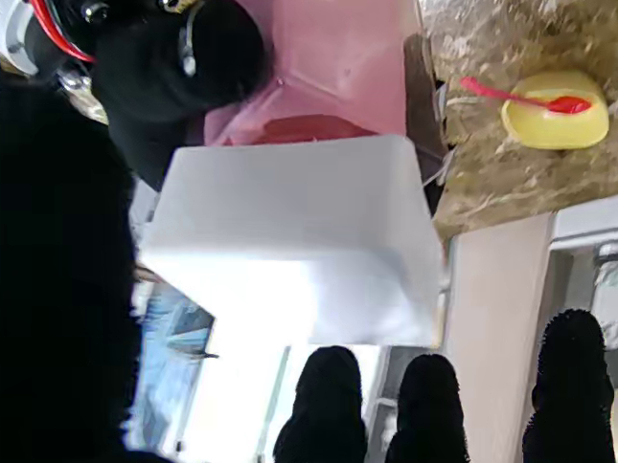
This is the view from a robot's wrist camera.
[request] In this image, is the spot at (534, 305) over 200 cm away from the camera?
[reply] No
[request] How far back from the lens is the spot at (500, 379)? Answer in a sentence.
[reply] That's 83.3 cm.
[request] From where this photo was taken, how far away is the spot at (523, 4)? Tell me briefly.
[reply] Depth: 38.7 cm.
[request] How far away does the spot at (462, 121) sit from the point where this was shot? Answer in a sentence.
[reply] That's 57.1 cm.
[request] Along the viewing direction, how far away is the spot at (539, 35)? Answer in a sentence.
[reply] It's 41.2 cm away.
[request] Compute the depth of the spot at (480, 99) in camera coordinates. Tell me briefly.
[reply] 51.9 cm.
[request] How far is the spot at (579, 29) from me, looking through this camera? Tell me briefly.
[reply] Estimated at 39.3 cm.
